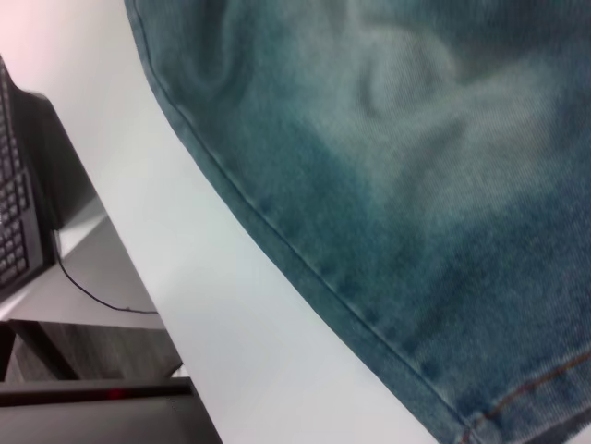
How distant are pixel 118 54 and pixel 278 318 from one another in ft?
0.807

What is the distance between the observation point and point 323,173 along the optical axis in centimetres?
30.3

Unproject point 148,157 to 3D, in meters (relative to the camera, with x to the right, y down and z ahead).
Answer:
(-0.107, -0.046, 0.390)

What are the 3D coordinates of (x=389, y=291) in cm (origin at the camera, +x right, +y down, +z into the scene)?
(4.3, 3.3, 27.2)

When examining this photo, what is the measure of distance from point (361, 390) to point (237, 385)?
0.077 meters

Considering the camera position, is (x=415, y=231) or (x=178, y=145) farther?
(x=178, y=145)

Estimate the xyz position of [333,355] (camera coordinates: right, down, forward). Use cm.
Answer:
(1.7, 6.9, 29.2)

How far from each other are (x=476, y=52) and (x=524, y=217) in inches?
3.22

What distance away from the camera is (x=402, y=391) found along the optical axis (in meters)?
0.268

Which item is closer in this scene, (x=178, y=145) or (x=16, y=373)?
(x=178, y=145)

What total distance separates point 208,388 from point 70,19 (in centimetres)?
32.6

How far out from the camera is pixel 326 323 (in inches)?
11.57

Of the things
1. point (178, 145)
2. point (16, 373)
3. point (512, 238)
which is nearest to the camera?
point (512, 238)

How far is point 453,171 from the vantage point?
10.46 inches

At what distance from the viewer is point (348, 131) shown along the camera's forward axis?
0.292 meters

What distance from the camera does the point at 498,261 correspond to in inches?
9.91

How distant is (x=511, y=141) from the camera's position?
0.836 feet

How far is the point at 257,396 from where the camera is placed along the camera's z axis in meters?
0.311

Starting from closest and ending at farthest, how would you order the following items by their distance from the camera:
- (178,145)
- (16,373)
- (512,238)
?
(512,238), (178,145), (16,373)

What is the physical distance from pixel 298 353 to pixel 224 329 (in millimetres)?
53

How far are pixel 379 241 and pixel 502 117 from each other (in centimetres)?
8.1

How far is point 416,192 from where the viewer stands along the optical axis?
10.78 inches

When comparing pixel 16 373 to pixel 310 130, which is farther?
pixel 16 373
